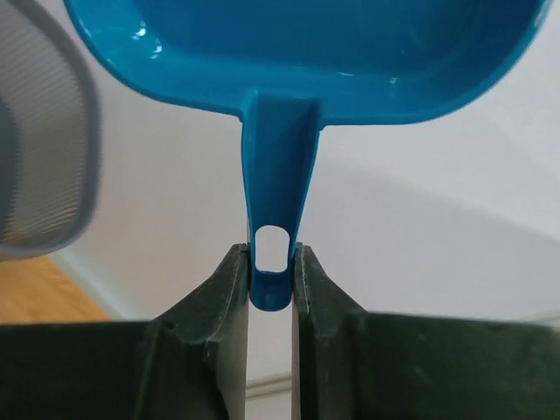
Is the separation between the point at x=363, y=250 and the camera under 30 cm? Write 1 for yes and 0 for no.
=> 0
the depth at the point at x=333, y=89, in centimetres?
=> 10.6 cm.
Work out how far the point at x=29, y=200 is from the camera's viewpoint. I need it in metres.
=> 0.338 m.
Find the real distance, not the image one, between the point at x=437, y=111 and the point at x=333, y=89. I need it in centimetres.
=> 2.8 cm.
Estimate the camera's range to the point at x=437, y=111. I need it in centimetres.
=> 9.8 cm.
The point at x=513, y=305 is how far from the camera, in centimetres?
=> 63.2 cm.
